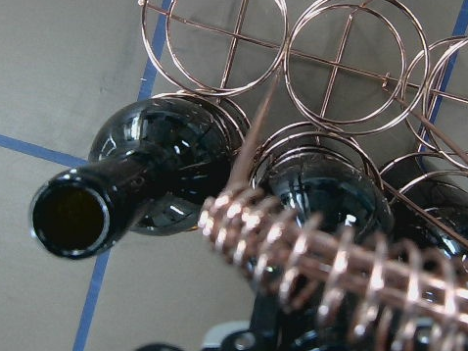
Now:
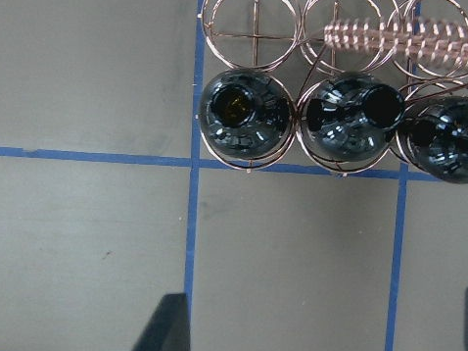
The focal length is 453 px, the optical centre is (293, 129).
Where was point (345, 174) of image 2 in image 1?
hidden
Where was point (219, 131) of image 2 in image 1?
hidden
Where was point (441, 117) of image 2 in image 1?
[447, 240]
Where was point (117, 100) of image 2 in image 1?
[42, 76]
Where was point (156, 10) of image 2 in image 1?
out of view
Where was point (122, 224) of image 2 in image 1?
[20, 230]
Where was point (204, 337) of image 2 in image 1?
out of view
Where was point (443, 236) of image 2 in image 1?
hidden
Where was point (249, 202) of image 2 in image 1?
[182, 241]
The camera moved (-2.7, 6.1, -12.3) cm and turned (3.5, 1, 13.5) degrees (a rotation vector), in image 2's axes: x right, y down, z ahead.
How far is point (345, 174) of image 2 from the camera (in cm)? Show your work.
In image 1: hidden, so can't triangulate
Depth by eye ≈ 50.3 cm
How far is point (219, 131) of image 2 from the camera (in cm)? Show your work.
In image 1: hidden, so can't triangulate
Depth by eye ≈ 33.7 cm
